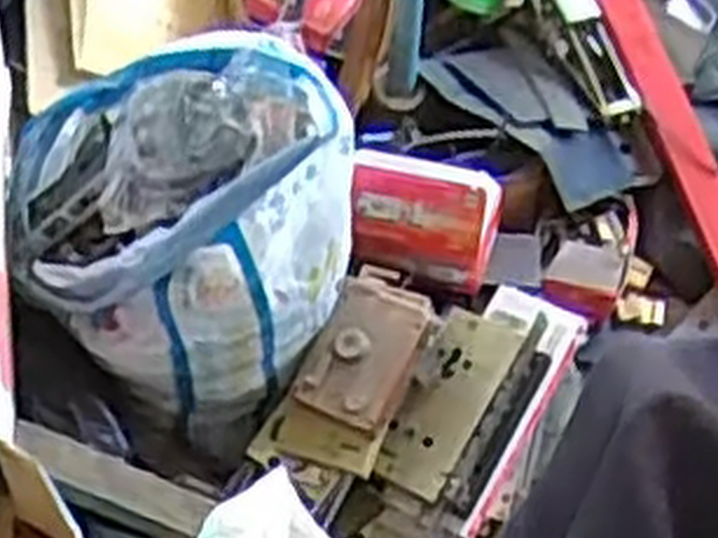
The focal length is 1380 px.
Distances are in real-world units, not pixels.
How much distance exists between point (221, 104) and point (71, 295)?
0.201 metres

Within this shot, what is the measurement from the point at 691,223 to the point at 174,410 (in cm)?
56.6

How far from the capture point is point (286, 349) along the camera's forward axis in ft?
3.952

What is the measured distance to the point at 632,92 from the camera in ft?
4.708

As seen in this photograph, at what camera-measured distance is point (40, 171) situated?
117.2 centimetres

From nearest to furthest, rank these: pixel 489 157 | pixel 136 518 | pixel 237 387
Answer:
pixel 136 518, pixel 237 387, pixel 489 157

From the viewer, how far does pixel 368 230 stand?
130.6 centimetres

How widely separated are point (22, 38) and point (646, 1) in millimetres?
644

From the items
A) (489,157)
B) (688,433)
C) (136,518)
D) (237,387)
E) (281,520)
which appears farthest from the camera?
(489,157)

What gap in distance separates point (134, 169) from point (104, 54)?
250mm

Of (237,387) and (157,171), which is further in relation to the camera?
(237,387)

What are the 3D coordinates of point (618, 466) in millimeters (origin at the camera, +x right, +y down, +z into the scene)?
(75, 57, 403)

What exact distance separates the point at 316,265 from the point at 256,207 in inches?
4.47

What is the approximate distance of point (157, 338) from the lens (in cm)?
114.0

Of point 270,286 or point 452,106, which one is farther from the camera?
point 452,106

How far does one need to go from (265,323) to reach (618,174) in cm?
46.2

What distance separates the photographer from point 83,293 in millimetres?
1119

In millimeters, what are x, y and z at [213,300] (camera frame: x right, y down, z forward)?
(-115, 25, 1099)

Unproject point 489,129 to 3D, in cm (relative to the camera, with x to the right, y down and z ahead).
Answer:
(13.3, -14.1, 140.2)

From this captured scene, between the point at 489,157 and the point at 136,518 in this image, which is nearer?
the point at 136,518

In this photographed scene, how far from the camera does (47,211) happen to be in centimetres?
115.5

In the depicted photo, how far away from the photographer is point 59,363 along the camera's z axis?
1.170 m

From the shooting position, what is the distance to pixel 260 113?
1.082 m
